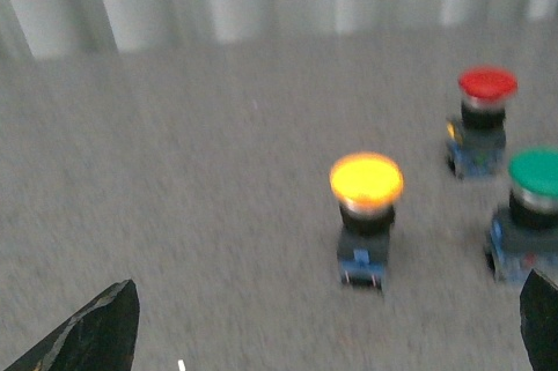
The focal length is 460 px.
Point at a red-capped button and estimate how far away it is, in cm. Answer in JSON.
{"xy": [489, 83], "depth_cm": 31.1}
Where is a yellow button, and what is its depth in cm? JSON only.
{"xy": [367, 182], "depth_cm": 24.2}
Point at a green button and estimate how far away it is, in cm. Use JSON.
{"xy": [550, 172], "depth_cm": 23.6}
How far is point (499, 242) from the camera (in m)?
0.26
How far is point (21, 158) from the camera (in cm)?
43.2
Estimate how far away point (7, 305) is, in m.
0.29
